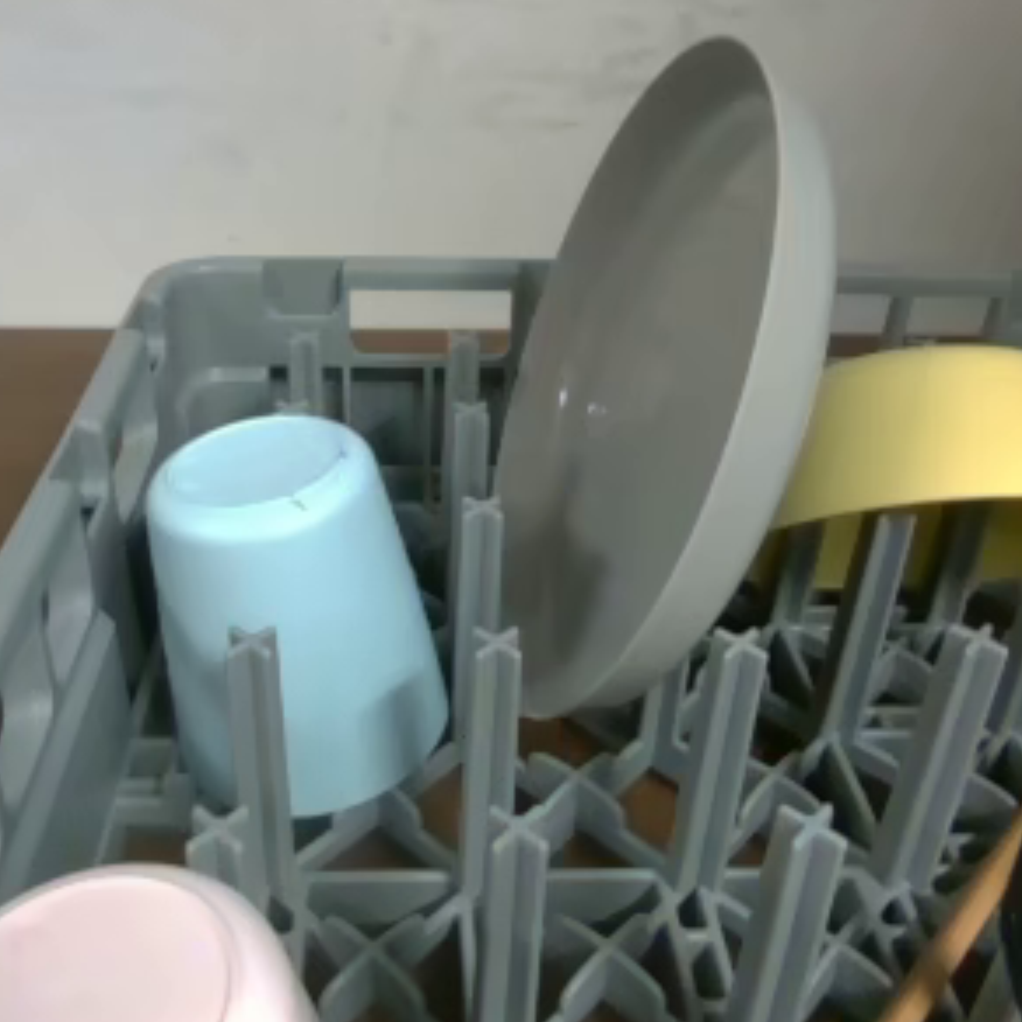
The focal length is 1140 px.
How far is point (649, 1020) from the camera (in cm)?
25.3
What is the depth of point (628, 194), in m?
0.370
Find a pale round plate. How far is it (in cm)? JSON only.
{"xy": [673, 351], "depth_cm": 34.3}
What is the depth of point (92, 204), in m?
0.591
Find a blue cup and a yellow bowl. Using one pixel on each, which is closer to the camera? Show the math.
Blue cup: pixel (278, 551), depth ~ 26.4 cm
Yellow bowl: pixel (946, 421), depth ~ 29.1 cm
Compare the depths: 26.4 < 29.1
Answer: blue cup
